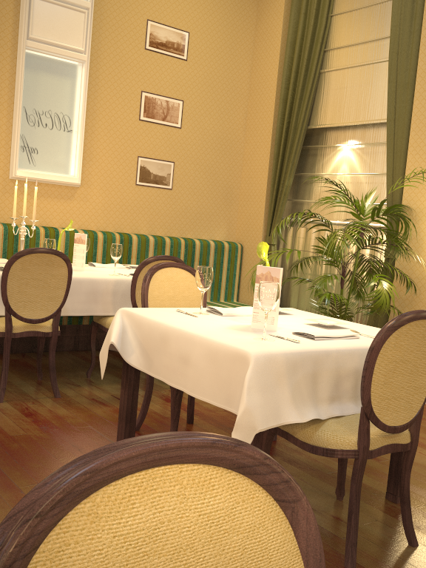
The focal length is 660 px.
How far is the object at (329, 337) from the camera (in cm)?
282.1
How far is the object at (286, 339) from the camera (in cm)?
265.0
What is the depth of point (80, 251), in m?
4.89
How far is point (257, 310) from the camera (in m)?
2.83
